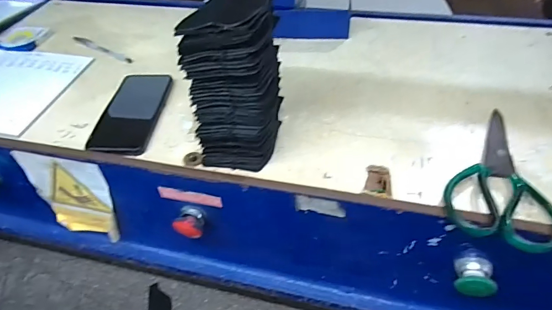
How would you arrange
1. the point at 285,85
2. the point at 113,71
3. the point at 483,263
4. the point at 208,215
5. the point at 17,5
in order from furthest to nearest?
the point at 17,5, the point at 113,71, the point at 285,85, the point at 208,215, the point at 483,263

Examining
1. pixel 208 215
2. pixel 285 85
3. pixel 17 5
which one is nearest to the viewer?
pixel 208 215

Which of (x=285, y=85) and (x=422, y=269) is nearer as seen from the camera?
(x=422, y=269)

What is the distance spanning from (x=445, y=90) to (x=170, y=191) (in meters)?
0.398

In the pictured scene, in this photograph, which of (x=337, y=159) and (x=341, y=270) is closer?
(x=337, y=159)

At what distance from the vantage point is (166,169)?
421mm

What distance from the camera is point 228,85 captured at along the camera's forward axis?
354 mm

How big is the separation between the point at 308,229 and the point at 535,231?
22.0 cm

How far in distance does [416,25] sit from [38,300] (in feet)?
2.675

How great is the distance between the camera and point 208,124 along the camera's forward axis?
0.386 m

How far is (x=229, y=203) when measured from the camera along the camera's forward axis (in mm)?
433

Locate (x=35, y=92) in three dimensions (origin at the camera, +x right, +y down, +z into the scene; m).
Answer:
(-0.362, -0.094, 0.541)

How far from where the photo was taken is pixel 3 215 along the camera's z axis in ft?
1.972

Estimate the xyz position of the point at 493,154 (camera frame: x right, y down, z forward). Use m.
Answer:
(0.239, -0.001, 0.418)

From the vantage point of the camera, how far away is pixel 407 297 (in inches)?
19.14

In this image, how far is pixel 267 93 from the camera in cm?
37.2

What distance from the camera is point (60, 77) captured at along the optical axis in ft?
1.868

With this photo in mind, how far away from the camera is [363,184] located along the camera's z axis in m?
0.409

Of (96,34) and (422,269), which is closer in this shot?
(422,269)

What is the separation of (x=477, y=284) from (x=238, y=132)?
0.291 m

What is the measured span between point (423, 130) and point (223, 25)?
284mm

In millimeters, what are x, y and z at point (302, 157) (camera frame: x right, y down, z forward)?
(31, 3, 441)

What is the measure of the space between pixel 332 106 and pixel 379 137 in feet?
0.259
